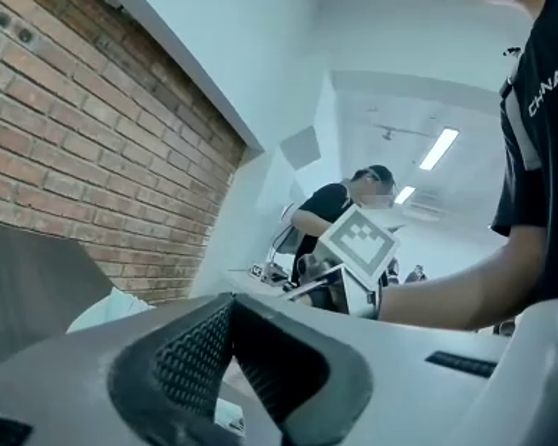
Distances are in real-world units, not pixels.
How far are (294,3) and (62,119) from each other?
145.7 centimetres

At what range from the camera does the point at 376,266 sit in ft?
0.66

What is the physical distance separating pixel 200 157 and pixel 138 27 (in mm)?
567

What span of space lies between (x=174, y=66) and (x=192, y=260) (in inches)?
35.64

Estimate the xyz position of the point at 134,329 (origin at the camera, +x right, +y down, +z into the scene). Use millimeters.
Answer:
(-52, 42, 67)

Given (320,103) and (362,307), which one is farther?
(320,103)

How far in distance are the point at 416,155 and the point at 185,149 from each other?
4183 millimetres

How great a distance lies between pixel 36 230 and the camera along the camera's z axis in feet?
1.18

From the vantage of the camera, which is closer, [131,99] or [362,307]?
[362,307]

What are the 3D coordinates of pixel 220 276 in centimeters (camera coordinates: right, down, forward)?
(-29.5, 28.0, 108.7)

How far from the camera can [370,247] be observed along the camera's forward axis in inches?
8.20

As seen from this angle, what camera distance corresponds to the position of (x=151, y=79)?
1.746 ft

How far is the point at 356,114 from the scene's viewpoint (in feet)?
9.85

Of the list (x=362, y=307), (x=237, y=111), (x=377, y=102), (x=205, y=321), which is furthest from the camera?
(x=377, y=102)

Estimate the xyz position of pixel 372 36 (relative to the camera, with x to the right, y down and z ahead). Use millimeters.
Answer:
(740, -1285, 1200)

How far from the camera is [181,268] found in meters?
1.00

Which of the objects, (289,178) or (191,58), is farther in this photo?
(289,178)

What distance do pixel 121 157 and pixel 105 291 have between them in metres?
0.42

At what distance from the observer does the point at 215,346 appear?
0.09m

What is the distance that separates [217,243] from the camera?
1.14m

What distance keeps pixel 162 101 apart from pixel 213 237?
0.74 metres

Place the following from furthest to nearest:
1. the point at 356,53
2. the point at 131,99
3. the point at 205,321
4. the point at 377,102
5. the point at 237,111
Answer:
the point at 377,102, the point at 356,53, the point at 237,111, the point at 131,99, the point at 205,321

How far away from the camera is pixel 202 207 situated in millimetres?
1015
